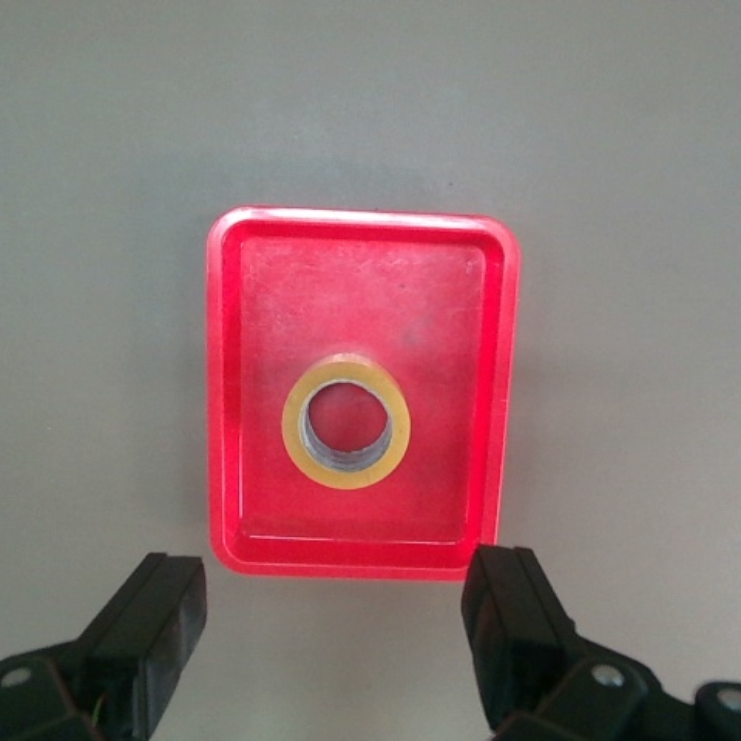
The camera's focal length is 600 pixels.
If a lid made to fit the tape were put over the red tray at (x=406, y=297), would it be too small? Yes
Should the robot plan a narrower path for the red tray at (x=406, y=297) than for the tape? No
